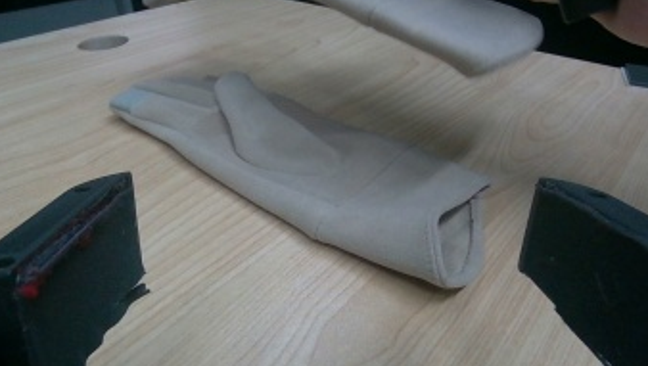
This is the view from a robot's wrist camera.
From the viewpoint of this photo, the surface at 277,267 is 173 millimeters away.
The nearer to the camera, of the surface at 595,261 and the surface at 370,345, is the surface at 595,261.
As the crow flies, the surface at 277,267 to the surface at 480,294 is 81 millimeters.
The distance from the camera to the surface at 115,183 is 84 millimeters.
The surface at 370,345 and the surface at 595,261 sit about 85 millimeters from each other.
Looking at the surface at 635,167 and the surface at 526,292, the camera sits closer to the surface at 526,292.
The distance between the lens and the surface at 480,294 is 166 millimeters.
